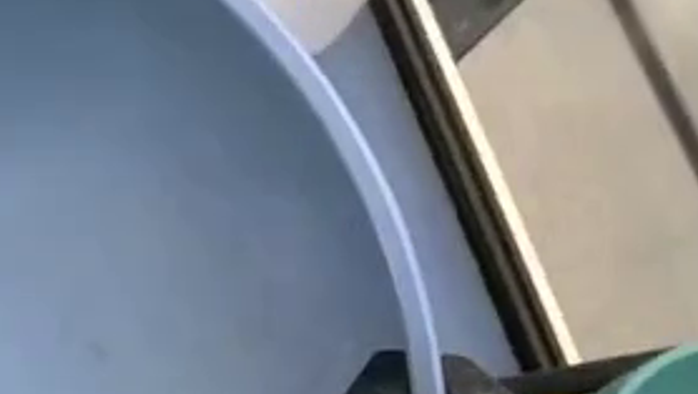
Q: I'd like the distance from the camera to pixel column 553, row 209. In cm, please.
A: 167.6 centimetres
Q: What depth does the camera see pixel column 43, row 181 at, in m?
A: 0.134 metres
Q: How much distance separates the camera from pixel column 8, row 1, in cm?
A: 11.8 centimetres
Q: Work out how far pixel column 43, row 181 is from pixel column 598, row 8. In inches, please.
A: 77.7 inches
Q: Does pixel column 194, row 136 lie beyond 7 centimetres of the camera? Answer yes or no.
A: yes
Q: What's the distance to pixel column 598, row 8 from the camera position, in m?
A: 1.951 metres
